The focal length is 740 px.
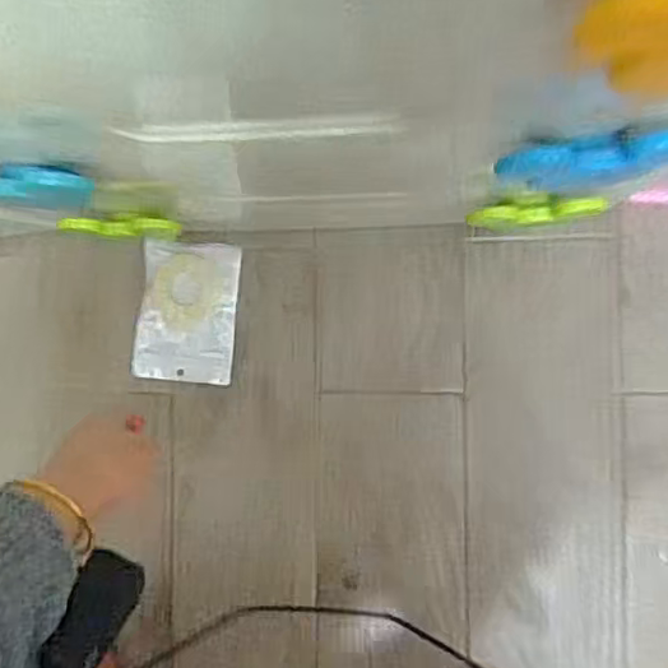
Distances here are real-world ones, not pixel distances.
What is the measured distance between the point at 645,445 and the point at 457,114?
36.7 centimetres

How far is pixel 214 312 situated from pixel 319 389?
0.133 metres

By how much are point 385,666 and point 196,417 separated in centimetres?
30.6

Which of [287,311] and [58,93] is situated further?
[287,311]

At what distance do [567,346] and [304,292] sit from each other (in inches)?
10.46

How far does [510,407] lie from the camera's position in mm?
749

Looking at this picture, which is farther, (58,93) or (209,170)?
(209,170)

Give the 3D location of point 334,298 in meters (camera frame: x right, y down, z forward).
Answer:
(0.000, -0.036, 0.762)

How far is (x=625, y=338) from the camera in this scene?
28.71 inches

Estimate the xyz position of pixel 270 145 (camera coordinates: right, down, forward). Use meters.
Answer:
(-0.063, -0.187, 0.732)

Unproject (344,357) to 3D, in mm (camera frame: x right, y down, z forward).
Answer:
(11, 24, 765)

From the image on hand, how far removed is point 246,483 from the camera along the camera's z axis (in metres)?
0.763

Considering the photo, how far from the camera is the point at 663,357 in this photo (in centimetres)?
72.7

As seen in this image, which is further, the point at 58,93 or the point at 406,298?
the point at 406,298

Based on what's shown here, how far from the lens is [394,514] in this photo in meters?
0.754

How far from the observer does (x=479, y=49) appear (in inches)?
26.68

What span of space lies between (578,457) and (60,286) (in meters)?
0.561

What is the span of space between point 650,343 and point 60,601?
1.923ft

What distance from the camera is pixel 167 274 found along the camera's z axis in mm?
761

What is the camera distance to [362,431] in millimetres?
764

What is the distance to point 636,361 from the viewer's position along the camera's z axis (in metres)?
0.729
